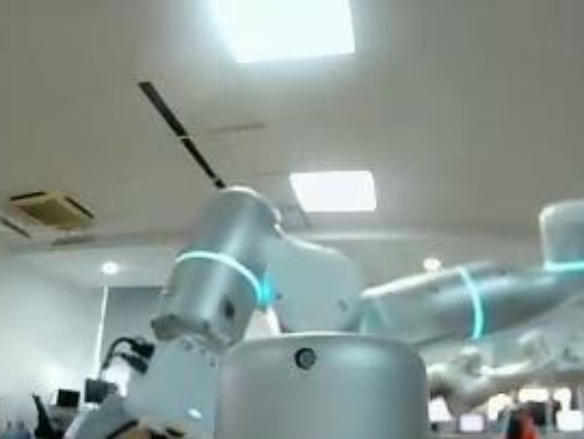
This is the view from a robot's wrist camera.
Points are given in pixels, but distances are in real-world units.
How far is point (310, 158) away from point (70, 232)?
2.9 meters
What's the camera depth reading for point (531, 217)?
3.6 meters
Point (70, 232) and point (158, 68): which is further from the camera?
point (70, 232)
How far into the scene is point (310, 158), counting from the camera?
3.2 meters
Looking at this photo, what's the depth of point (7, 377)?
4.4 meters
which is deeper point (280, 377) or point (180, 74)
point (180, 74)
If you stretched a string from point (531, 217) straight to point (7, 377), how long would it be?
5.8 meters
